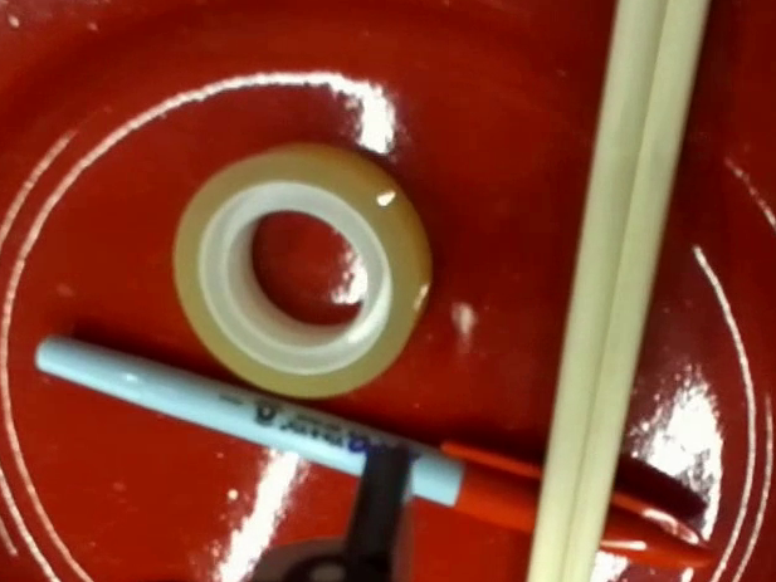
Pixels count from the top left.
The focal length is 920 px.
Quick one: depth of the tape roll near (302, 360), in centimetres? 17.2 cm
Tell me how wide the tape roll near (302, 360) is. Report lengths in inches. 1.8 in
